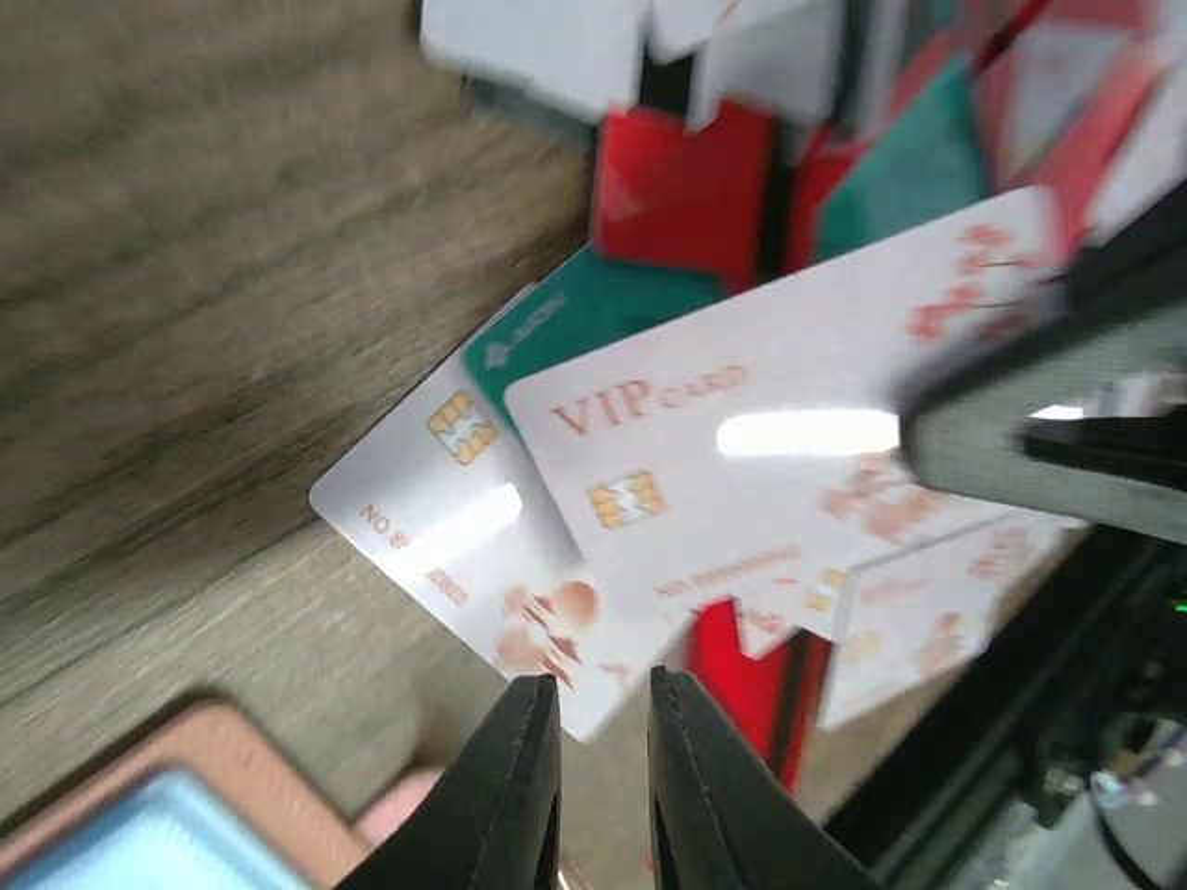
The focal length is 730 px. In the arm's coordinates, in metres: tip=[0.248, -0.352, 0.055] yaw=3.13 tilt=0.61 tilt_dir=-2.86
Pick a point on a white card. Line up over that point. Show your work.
White card: at (438, 495)
Where the gripper would land: (458, 583)
Error right in the image ≈ -0.003 m
Error up in the image ≈ 0.017 m
Image right, in the arm's axes = (cos(yaw), sin(yaw)) = (cos(3.13), sin(3.13)) = (-1.000, 0.012)
Image up, in the arm's axes = (-sin(yaw), cos(yaw)) = (-0.012, -1.000)
Move = error right × image right + error up × image up = -0.003 × (-1.000, 0.012) + 0.017 × (-0.012, -1.000) = (0.003, -0.017) m
Goal = tip + move = (0.248, -0.352) + (0.003, -0.017) = (0.251, -0.369) m
Distance to move = √(0.003² + (-0.017)²) = 0.017 m
Lined up before moving (within 0.02 m)? 0.017 < 0.02, so yes
